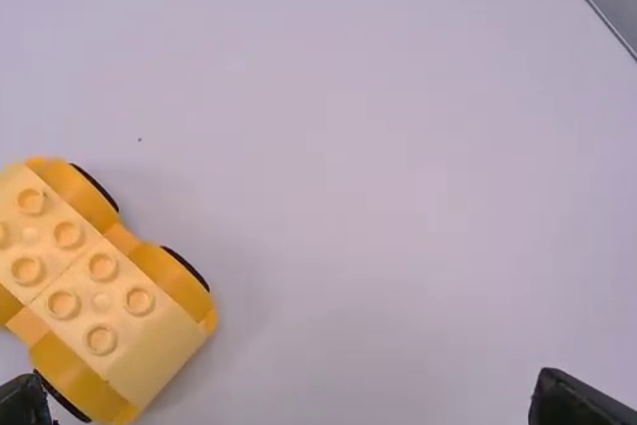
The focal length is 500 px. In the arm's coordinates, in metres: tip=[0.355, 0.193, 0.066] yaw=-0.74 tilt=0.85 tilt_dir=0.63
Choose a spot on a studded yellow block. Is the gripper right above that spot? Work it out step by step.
Studded yellow block: pixel (37, 253)
Going straight down, the gripper lands at: (231, 407)
Error right in the picture: about -0.067 m
Error up in the picture: about 0.044 m
Picture right, in the arm's axes = (cos(yaw), sin(yaw)) = (cos(-0.74), sin(-0.74)) = (0.738, -0.674)
Picture up, in the arm's axes = (-sin(yaw), cos(yaw)) = (0.674, 0.738)
Move = error right * picture right + error up * picture up = -0.067 * (0.738, -0.674) + 0.044 * (0.674, 0.738) = (-0.020, 0.078) m
Goal = tip + move = (0.355, 0.193) + (-0.020, 0.078) = (0.335, 0.271) m
Length of the move = sqrt((-0.020)^2 + 0.078^2) = 0.081 m
Lined up (within 0.02 m)? 0.081 >= 0.02, so no
